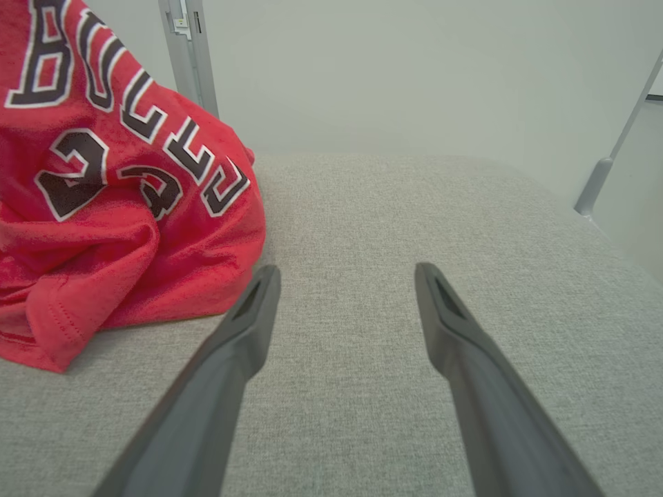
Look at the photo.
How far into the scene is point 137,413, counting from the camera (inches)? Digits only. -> 6.7
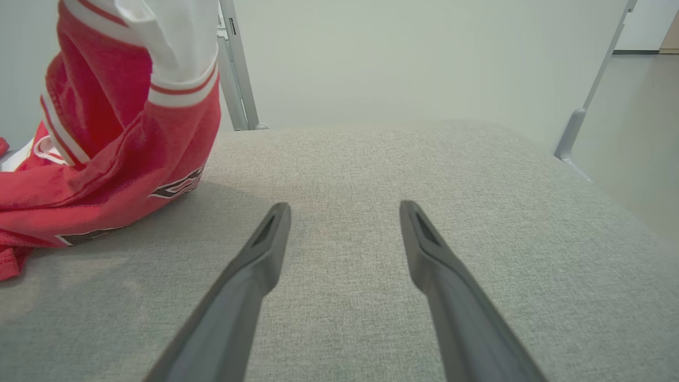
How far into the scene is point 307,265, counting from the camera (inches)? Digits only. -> 8.4
